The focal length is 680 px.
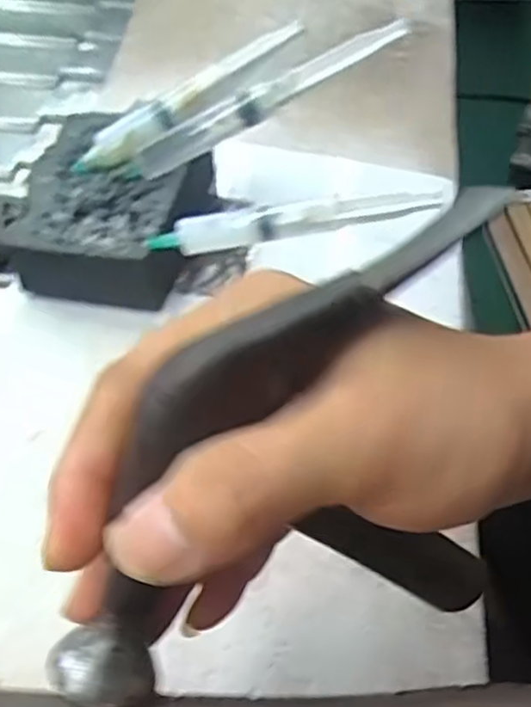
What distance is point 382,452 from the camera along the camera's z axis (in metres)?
0.154

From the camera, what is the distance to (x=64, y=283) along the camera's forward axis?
0.404 meters

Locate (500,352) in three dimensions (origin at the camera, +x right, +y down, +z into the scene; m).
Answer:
(0.064, 0.000, 0.183)

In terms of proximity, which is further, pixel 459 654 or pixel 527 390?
pixel 459 654

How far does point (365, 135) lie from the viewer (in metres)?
0.520

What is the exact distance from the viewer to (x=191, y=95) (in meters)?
0.426

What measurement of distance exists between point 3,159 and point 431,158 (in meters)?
0.327

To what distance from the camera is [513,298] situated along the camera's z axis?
807 millimetres

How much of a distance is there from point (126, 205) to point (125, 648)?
0.925ft

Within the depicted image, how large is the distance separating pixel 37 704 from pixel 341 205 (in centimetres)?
26.9

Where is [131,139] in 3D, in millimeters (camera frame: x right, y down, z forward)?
(-65, -105, 423)

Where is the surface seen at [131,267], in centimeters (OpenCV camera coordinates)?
(-6.5, -3.8, 39.4)

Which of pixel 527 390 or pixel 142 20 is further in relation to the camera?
pixel 142 20

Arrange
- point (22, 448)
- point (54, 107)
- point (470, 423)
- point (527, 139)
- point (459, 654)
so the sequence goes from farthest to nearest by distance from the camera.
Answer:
point (527, 139)
point (54, 107)
point (22, 448)
point (459, 654)
point (470, 423)

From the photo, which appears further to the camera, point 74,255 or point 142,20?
point 142,20

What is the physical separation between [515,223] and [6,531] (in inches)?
30.87

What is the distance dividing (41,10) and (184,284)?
49.8cm

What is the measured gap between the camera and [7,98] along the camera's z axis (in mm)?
691

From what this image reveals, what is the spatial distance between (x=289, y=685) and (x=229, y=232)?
0.226m

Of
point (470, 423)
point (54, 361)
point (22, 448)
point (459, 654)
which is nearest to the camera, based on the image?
point (470, 423)

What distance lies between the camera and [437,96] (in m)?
0.548

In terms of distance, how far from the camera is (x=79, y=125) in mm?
466

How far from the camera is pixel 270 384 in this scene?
16.9 centimetres
